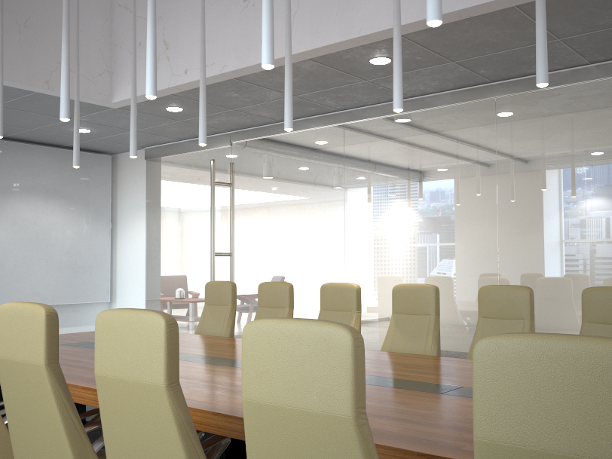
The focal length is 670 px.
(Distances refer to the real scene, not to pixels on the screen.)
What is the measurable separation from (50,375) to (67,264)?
8.24 meters

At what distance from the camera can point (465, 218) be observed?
7314 millimetres

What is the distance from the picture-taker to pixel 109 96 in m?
7.87

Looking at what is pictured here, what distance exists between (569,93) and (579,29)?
4.02ft

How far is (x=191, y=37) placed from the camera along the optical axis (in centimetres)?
702

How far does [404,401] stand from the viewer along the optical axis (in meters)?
3.28

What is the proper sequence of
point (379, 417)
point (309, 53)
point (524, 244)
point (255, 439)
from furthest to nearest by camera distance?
point (524, 244) → point (309, 53) → point (379, 417) → point (255, 439)

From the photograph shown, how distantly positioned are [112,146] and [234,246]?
290 cm

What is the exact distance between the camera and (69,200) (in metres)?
10.7

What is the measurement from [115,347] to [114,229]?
9309 millimetres

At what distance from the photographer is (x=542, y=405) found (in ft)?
4.93

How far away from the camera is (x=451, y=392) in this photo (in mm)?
3508

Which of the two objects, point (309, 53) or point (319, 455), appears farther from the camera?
point (309, 53)

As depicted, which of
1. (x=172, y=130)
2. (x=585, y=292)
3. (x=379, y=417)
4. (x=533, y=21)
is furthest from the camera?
(x=172, y=130)

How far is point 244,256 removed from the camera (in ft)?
30.9

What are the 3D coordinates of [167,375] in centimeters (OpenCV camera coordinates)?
(-49, 51, 235)

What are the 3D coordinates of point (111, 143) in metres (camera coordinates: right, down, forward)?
(-3.06, -1.35, 10.54)

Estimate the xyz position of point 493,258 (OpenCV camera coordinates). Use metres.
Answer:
(1.99, 0.31, 7.09)

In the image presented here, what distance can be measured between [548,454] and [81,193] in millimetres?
10357

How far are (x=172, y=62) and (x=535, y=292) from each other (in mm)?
4498

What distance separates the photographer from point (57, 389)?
287cm

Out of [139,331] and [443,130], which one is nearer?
[139,331]

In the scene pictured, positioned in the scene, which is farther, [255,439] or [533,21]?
[533,21]
